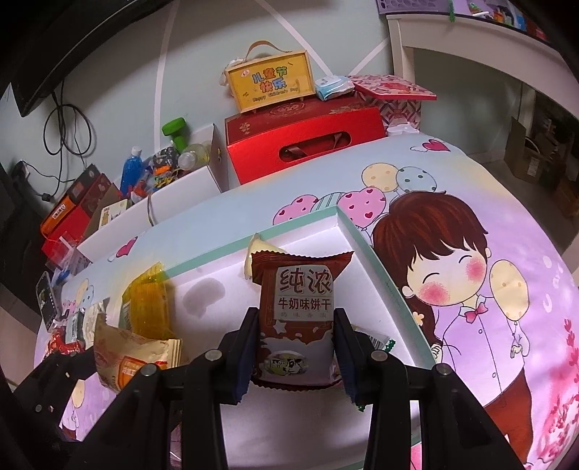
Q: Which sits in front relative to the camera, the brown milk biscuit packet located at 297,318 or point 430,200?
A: brown milk biscuit packet located at 297,318
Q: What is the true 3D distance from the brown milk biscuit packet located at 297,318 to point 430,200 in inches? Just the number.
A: 9.0
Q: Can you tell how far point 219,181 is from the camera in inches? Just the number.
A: 15.9
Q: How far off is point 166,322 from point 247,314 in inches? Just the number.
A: 5.8
